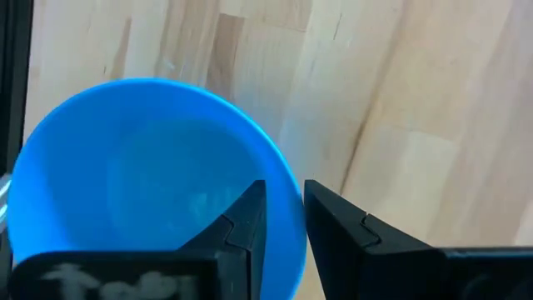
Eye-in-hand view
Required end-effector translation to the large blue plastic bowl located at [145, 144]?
7.2 cm to the left, 0.9 cm up, 3.4 cm forward
